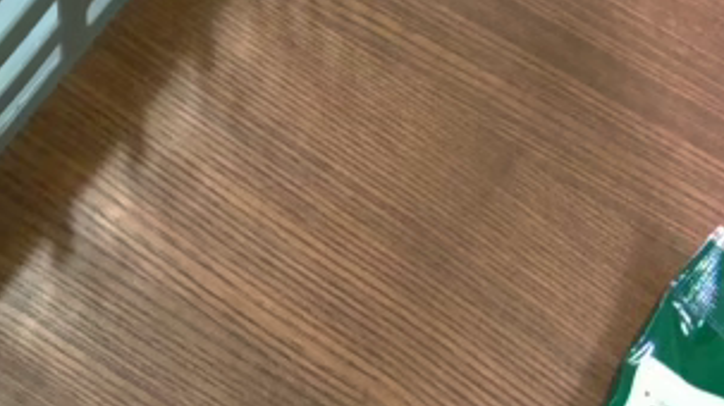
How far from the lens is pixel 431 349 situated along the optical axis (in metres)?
0.24

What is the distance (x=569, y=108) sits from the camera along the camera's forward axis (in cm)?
26.9

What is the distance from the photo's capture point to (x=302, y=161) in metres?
0.24

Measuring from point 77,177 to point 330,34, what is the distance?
94 millimetres

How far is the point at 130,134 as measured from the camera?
0.23 metres

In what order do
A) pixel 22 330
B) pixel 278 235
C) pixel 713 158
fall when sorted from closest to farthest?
pixel 22 330 < pixel 278 235 < pixel 713 158

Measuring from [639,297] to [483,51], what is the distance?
93mm

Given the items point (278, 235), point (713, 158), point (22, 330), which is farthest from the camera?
point (713, 158)

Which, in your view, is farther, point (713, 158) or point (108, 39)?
point (713, 158)

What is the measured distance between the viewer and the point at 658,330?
0.25m

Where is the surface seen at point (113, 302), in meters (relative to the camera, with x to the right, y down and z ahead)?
(-0.072, 0.029, 0.218)

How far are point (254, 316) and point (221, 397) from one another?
2.6 cm

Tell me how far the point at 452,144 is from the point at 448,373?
2.86 inches

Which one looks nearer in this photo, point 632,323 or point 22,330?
point 22,330

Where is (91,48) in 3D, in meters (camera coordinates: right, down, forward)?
(-0.084, -0.048, 0.234)

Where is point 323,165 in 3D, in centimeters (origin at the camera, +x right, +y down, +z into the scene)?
(-1.3, -1.1, 24.4)

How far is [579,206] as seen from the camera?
0.26 metres

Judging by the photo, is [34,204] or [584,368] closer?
[34,204]

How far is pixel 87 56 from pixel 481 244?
0.447 ft

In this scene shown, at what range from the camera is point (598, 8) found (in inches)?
11.11

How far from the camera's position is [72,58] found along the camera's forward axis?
209 millimetres

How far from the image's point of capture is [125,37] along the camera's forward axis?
0.787 ft

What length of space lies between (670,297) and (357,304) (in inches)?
3.83
